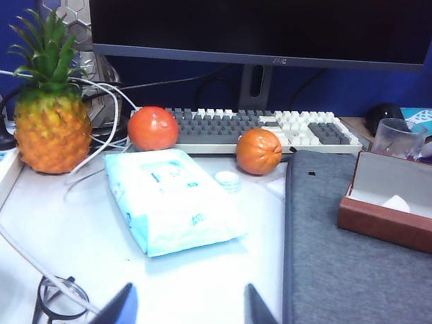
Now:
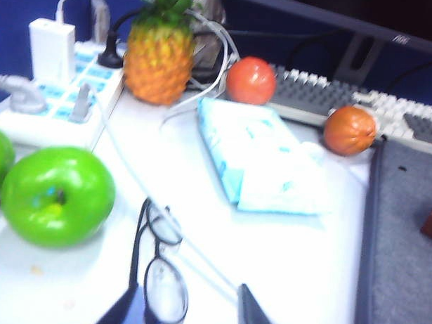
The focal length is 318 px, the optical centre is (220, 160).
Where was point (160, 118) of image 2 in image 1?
[64, 186]
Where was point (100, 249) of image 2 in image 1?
out of view
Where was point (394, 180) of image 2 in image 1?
[305, 186]
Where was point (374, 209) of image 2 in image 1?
[289, 218]
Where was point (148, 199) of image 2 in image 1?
[44, 277]
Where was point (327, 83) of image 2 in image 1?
[233, 114]
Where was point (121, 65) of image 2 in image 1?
[16, 144]
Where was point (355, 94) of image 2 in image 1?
[261, 117]
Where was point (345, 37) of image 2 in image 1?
[238, 70]
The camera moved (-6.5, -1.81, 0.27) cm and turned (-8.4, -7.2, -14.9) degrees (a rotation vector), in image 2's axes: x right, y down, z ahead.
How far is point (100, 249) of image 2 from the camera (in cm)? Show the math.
Same point in image 1: out of view, so can't triangulate
Estimated depth ≈ 27.2 cm
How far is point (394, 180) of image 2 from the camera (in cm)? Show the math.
Same point in image 1: (305, 186)
Lens distortion: small
Without the rotation = (305, 186) rotated by (8.4, 7.2, 14.9) degrees = (345, 167)
Parallax in x = 345 − 394 = -49 px
Pixels from centre = 345 − 220 = 125 px
Depth = (focal length × move right − pixels from centre × move ahead) / parallax = (318 × (-6.5) − 125 × 0.27) / (-49) = (-2067 − 33.75) / (-49) = -2100.75 / (-49) = 42.9 cm
